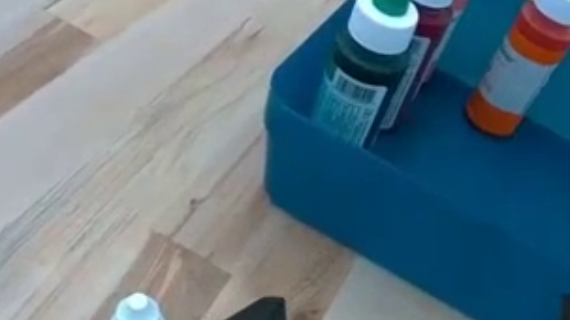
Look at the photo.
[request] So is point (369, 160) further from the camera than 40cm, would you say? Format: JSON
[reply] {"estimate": false}
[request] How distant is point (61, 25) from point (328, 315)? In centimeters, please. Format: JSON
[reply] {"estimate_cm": 21.4}
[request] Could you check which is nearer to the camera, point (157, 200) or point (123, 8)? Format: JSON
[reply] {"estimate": "point (157, 200)"}
